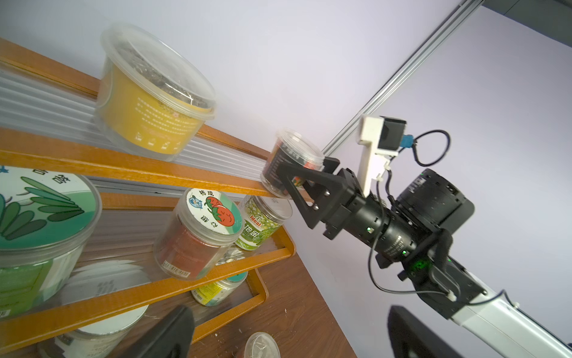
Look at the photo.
Prompt: Give me the depth of the dark cup near column 292, row 160.
Response: 0.243 metres.

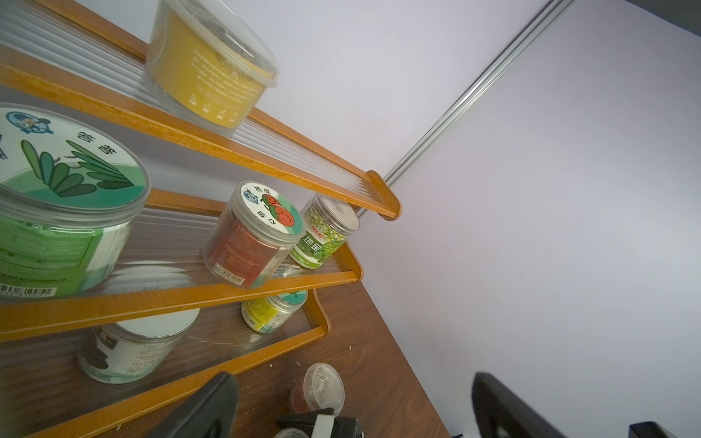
Prompt: Give me the depth of the white-lidded jar near column 132, row 349.
Response: 0.234 metres.

